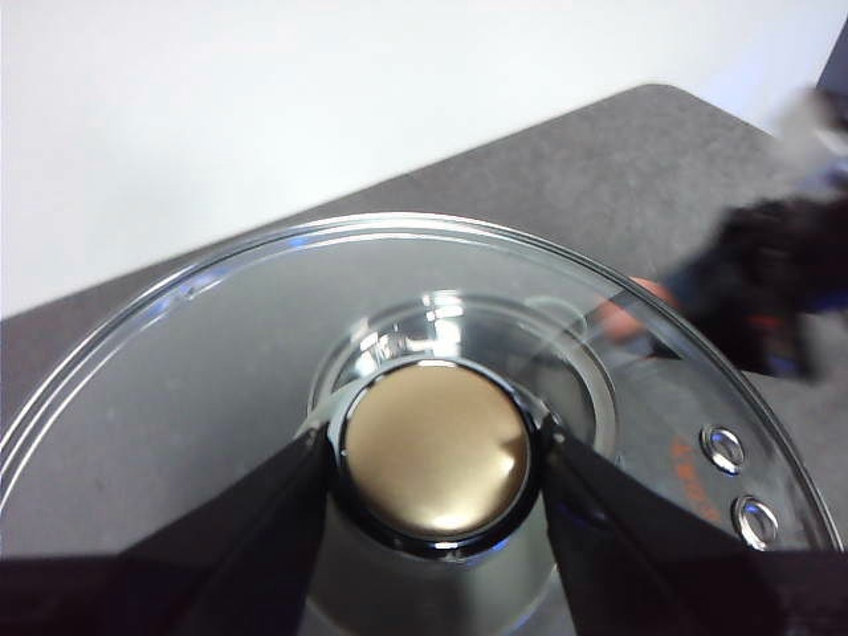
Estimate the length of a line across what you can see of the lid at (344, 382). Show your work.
Real size ≈ 21.2 cm
Edge pixels: (42, 385), (744, 379)
Apparent size = √((744 - 42)² + (385 - 379)²) = 702 px
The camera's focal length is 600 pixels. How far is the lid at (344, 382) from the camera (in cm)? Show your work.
Depth = focal length × real size / apparent size = 600 × 21.2 / 702 = 18.1 cm
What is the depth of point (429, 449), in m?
0.113
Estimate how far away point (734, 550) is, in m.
0.079
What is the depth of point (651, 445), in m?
0.197
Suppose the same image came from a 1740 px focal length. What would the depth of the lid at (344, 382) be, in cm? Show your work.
Depth = focal length × real size / apparent size = 1740 × 21.2 / 702 = 52.5 cm
